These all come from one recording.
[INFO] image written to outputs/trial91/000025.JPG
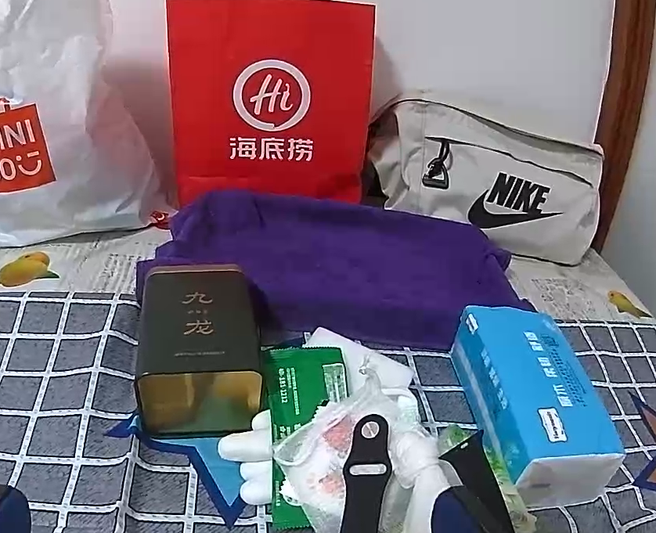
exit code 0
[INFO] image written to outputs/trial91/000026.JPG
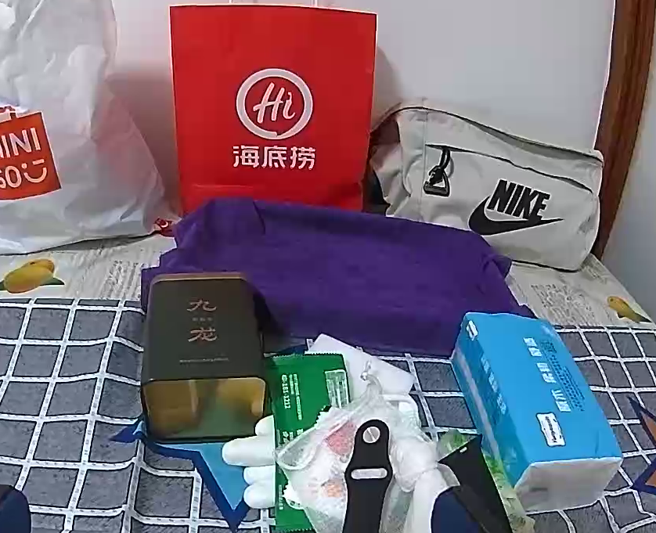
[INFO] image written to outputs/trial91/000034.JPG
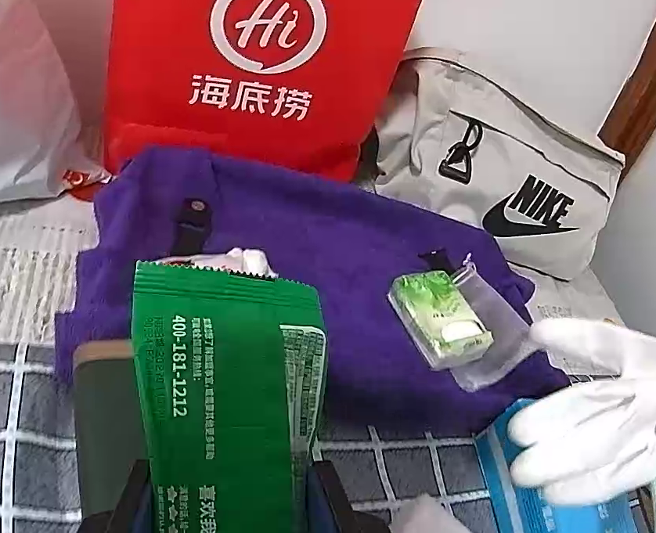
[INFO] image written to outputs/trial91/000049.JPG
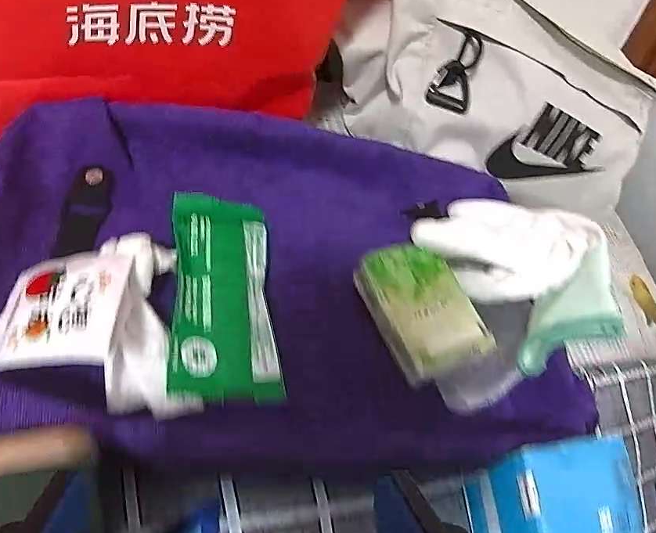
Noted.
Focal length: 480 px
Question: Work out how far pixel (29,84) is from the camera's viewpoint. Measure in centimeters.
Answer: The depth is 24.4 centimeters.

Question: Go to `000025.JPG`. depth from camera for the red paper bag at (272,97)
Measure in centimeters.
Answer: The depth is 52.1 centimeters.

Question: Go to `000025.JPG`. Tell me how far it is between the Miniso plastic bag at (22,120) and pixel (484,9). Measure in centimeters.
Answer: Close to 63.9 centimeters.

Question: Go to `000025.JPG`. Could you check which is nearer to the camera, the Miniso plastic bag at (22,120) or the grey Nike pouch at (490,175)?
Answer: The closer one is the Miniso plastic bag.

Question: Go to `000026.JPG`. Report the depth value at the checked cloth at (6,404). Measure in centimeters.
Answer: The camera is 29.4 centimeters from the checked cloth at (6,404).

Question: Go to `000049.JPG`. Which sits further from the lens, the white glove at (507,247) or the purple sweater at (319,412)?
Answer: The white glove is the farther one.

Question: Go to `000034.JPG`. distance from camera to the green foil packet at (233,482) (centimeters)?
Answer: Close to 10.4 centimeters.

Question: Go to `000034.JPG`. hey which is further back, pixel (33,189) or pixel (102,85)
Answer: I think pixel (102,85).

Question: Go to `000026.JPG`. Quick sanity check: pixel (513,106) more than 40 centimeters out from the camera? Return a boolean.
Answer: True

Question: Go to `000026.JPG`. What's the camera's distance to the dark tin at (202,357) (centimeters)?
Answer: It's about 28.9 centimeters away.

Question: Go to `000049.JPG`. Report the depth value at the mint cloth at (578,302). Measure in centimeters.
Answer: Its depth is about 23.4 centimeters.

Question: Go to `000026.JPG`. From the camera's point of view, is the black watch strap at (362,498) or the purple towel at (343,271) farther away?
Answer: The purple towel, it's more distant.

